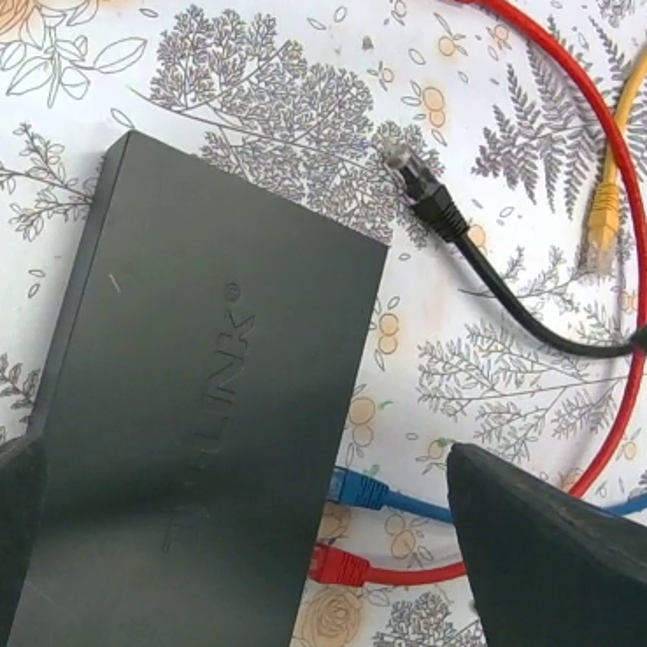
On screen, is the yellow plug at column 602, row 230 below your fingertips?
Nope
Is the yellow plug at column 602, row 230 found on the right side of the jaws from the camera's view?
Yep
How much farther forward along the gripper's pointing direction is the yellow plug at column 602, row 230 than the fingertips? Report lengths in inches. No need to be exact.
7 in
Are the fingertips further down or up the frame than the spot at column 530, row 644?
Up
